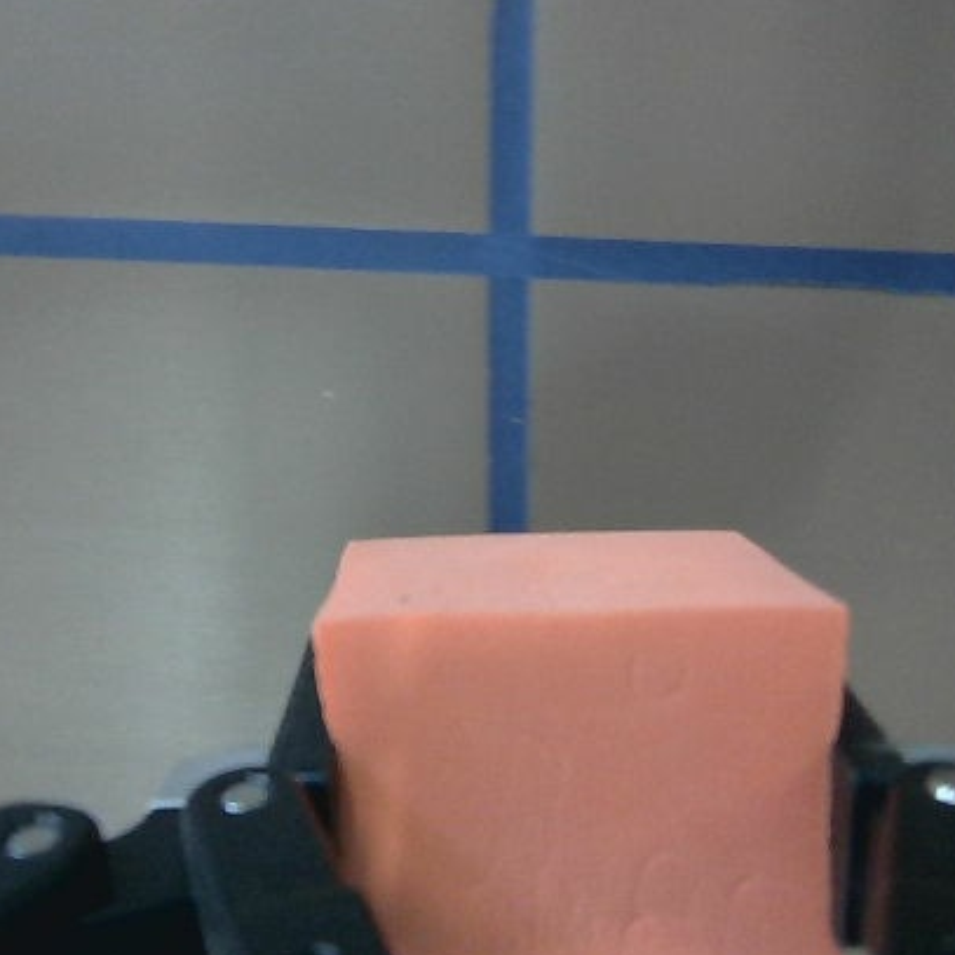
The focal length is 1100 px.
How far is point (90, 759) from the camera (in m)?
0.280
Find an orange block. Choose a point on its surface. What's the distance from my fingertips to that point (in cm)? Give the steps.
Where the fingertips would meet: pixel (562, 687), depth ≈ 15.9 cm
Orange block: pixel (583, 723), depth ≈ 12.3 cm
Ahead = object depth − fingertip depth = 12.3 − 15.9 = -3.6 cm
Right of the fingertips ≈ 0.0 cm
Down from the fingertips ≈ -0.5 cm
Total distance = √(ahead² + right² + down²) = √((-3.6)² + 0.0² + (-0.5)²) = 3.6 cm
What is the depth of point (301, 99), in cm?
25.9
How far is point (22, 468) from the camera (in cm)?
27.3
